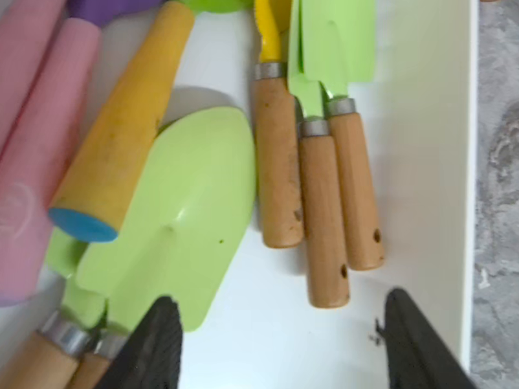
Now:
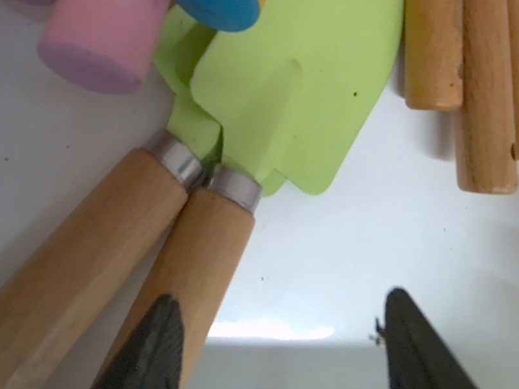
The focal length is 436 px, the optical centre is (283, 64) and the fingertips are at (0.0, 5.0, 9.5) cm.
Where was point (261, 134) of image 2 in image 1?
[140, 295]
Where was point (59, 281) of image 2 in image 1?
out of view
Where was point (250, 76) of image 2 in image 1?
[128, 250]
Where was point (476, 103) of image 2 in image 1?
[314, 236]
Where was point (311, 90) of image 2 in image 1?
[184, 246]
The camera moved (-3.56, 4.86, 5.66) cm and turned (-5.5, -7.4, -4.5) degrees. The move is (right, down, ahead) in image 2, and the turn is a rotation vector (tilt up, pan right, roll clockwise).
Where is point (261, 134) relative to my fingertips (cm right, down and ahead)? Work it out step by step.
Match in image 1: (140, 295)
Lens distortion: small, but non-square pixels can throw off triangulation
Estimated depth ≈ 14.2 cm
Right of the camera ≈ -0.7 cm
Down from the camera ≈ 2.1 cm
From the fingertips = (right, down, depth) - fingertips = (-0.7, 2.1, 14.2) - (0.0, 5.0, 9.5) = (-0.7, -2.9, 4.7) cm
Between the fingers? no
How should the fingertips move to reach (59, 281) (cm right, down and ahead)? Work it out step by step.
Match in image 1: out of view, so can't triangulate
Estimated depth ≈ 11.3 cm
Right of the camera ≈ -5.8 cm
Down from the camera ≈ 5.3 cm
From the fingertips = (right, down, depth) - fingertips = (-5.8, 5.3, 11.3) - (0.0, 5.0, 9.5) = (-5.8, 0.3, 1.8) cm
Between the fingers? no
